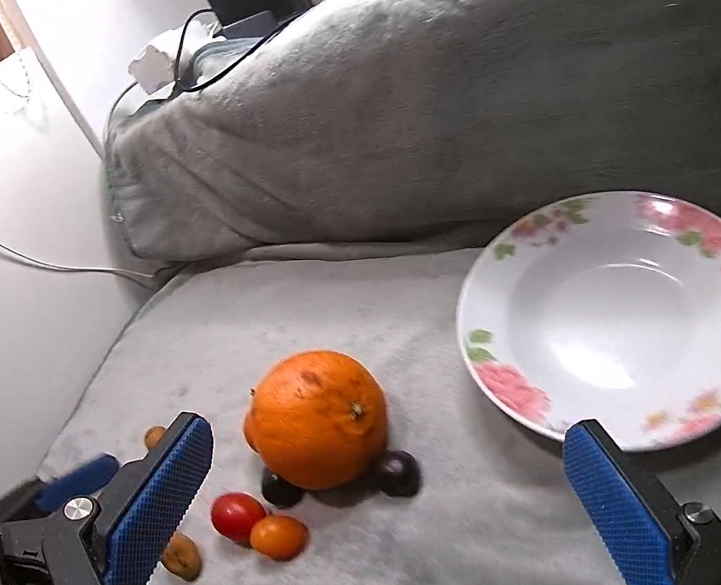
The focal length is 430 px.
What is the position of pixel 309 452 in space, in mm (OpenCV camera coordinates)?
(-25, 74, 187)

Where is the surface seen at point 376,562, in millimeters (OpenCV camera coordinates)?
(6, 131, 176)

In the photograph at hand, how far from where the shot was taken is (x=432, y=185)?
284 mm

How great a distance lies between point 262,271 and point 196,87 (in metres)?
0.195

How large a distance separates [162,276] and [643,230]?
1.718 ft

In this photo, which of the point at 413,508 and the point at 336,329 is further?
the point at 336,329

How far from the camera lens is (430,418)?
0.226 metres

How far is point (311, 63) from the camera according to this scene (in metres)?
0.253

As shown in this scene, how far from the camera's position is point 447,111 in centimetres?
23.7

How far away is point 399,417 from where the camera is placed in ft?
0.773

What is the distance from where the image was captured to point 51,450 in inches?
14.61

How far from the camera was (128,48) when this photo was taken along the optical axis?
1.526 ft

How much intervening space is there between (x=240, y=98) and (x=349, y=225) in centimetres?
14.1

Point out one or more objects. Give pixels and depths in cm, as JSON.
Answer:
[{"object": "large orange", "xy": [316, 420], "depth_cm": 19.1}, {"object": "red tomato", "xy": [236, 515], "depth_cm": 20.5}, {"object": "small orange tomato", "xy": [277, 536], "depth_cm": 19.2}, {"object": "empty floral plate", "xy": [616, 316], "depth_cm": 21.0}]

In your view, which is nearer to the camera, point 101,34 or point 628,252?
point 628,252

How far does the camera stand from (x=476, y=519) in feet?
0.565

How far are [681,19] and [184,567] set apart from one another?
41.3cm

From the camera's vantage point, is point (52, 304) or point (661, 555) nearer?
point (661, 555)
